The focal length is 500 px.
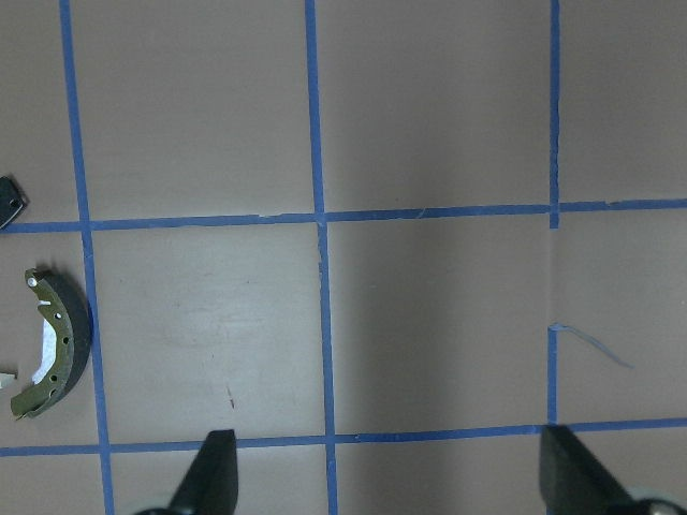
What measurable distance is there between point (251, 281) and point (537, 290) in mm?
297

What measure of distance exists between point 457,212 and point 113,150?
351 mm

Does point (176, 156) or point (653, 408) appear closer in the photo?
point (176, 156)

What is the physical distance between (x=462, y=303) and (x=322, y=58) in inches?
11.20

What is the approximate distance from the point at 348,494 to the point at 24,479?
0.345 metres

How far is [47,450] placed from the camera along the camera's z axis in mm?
523

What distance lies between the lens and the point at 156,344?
0.515 metres

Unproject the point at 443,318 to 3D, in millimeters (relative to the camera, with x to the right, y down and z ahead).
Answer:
(102, 61, 520)

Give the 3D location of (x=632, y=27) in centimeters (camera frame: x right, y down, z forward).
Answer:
(28.7, -23.3, 49.6)

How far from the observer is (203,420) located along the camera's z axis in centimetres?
52.4

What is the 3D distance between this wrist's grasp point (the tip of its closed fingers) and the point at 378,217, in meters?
0.362

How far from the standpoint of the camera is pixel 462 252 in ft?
1.685

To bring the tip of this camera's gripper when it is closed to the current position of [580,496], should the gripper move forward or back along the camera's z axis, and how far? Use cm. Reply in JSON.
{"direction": "back", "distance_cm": 4.1}

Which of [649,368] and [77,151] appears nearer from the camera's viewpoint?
[77,151]

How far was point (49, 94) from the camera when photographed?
0.487 meters

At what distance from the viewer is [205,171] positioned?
0.498m

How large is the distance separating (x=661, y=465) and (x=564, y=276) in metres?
0.242

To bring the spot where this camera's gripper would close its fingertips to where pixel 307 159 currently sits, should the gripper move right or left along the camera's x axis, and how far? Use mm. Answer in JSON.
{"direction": "left", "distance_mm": 51}

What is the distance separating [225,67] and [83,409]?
38.1 cm

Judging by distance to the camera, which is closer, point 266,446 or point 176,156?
point 176,156

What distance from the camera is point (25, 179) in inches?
19.47

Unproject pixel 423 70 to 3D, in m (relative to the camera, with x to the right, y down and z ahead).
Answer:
(0.077, -0.188, 0.494)

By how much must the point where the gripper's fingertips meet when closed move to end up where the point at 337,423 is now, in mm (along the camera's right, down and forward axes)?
(-22, 116, 368)

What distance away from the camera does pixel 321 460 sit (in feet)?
1.745

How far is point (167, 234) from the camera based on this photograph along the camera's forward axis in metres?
0.504
